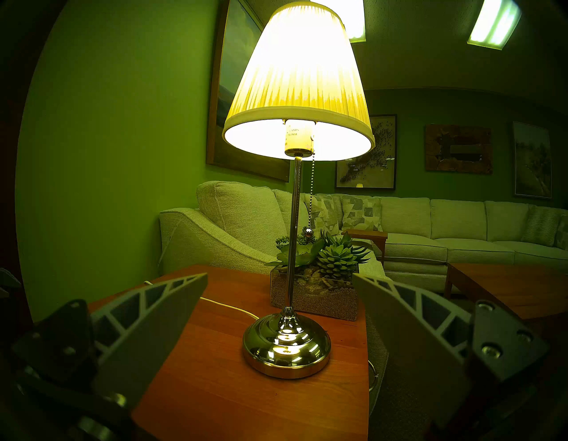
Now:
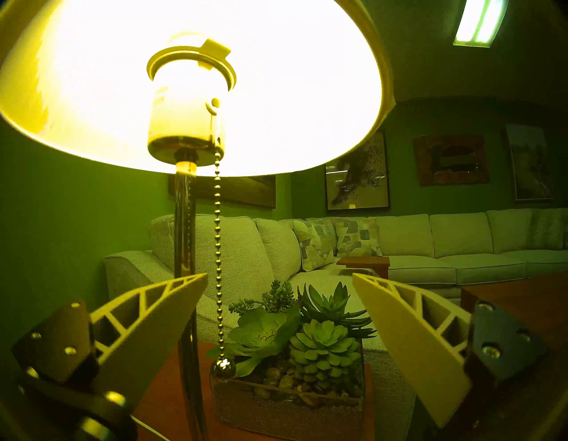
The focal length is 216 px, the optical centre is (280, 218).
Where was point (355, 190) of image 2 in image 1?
[363, 170]
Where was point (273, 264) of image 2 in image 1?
[287, 228]
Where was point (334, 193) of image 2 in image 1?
[343, 171]
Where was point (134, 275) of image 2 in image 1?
[189, 225]
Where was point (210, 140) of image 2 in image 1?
[310, 150]
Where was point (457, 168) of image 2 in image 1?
[462, 158]
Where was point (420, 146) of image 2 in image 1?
[429, 133]
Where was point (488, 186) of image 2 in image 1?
[489, 178]
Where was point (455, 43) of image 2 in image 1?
[469, 42]
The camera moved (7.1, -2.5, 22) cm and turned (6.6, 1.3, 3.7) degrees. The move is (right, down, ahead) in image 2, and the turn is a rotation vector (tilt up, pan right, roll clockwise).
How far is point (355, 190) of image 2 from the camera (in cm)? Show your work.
Match in image 1: (363, 170)
Lens distortion: small
Without the rotation = (363, 170) rotated by (-6.6, -1.3, -3.7) degrees = (353, 191)
Disparity in x = 353 - 355 = -2 px, too small to triangulate
Estimated depth ~ 272.9 cm
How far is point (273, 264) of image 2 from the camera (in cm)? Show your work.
Match in image 1: (287, 228)
Lens distortion: small
Without the rotation = (287, 228) rotated by (-6.6, -1.3, -3.7) degrees = (284, 253)
Disparity in x = 284 - 273 = 11 px
Pixels from centre = 284 - 280 = 4 px
Depth = (focal length * move right - pixels from centre * move ahead) / disparity = (216 * 7.1 - 4 * 22) / 11 = (1533.6 - 88) / 11 = 1445.6 / 11 = 131.4 cm
